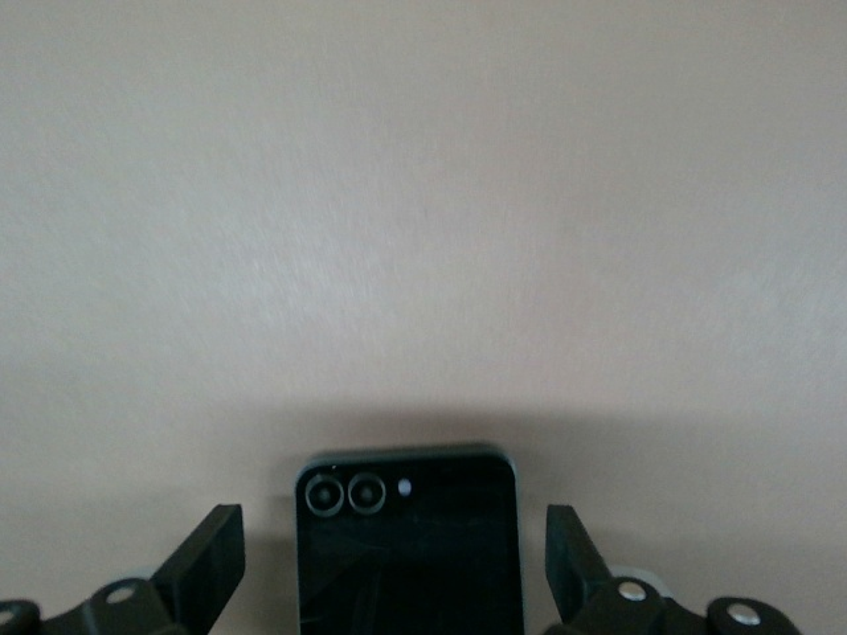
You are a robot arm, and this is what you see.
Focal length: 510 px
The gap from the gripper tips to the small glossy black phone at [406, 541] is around 0.01 meters.
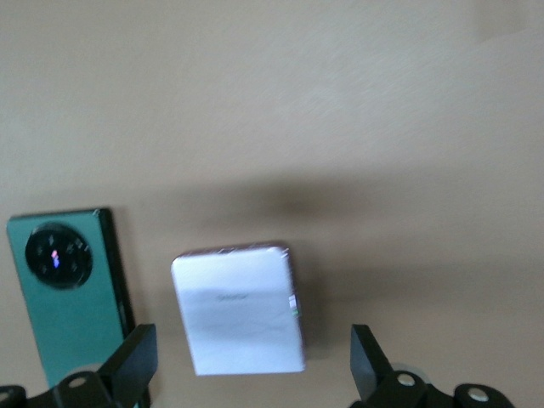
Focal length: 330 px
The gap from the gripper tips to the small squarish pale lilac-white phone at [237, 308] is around 0.04 meters.
